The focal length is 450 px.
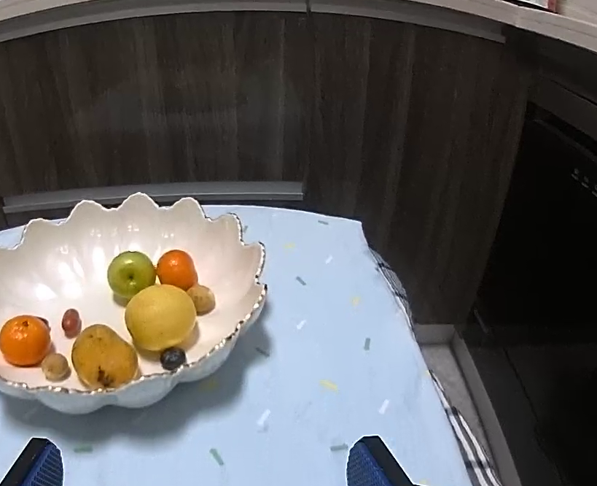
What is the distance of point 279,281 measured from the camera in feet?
1.567

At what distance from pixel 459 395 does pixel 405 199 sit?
18.36 inches

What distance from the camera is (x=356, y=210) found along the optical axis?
860 millimetres

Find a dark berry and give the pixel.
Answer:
(173, 358)

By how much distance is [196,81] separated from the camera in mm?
697

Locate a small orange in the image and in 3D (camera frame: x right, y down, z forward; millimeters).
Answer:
(177,269), at (-114, 24, 415)

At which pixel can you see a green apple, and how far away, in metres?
(132, 274), 0.403 metres

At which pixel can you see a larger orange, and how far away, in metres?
(25, 341), 0.320 metres

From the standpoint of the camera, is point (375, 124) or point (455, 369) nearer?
point (375, 124)

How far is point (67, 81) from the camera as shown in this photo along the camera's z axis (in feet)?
2.157

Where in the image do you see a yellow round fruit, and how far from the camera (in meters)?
[160, 319], 0.348 meters

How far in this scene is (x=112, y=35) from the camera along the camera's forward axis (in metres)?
0.633

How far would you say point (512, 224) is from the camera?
80.6 centimetres

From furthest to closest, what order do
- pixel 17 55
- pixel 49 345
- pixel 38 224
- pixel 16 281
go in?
pixel 17 55 > pixel 38 224 > pixel 16 281 > pixel 49 345

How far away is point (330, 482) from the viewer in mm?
280

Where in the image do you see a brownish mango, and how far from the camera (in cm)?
[104,366], 30.5 cm

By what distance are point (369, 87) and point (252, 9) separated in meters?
0.230

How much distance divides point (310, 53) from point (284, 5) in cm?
9.0

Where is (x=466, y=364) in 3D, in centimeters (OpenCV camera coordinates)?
(40.1, 26.1, 97.3)

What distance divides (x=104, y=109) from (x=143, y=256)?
0.411 m

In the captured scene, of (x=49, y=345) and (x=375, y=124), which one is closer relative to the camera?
(x=49, y=345)

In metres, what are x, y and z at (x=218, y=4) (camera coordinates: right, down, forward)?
(-0.104, -0.380, 0.633)

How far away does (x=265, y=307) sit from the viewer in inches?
17.19
